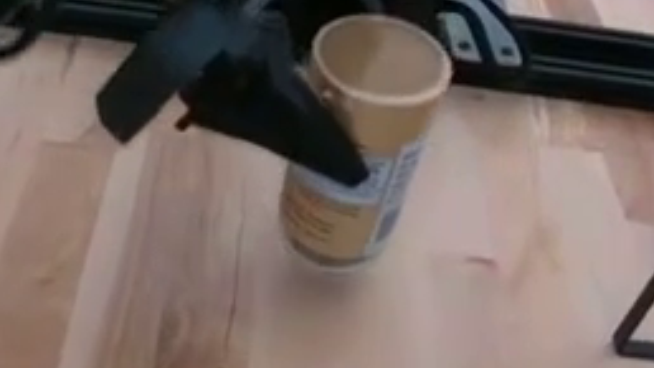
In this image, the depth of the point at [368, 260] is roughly 16.0 inches.
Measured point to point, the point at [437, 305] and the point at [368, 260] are 2.2 inches apart.
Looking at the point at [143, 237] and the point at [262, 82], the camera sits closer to the point at [262, 82].
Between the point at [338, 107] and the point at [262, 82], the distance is 1.5 inches.
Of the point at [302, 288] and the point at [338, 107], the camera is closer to the point at [338, 107].
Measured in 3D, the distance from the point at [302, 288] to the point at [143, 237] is 3.5 inches.
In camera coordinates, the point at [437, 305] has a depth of 17.2 inches.
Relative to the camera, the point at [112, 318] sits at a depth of 15.3 inches.
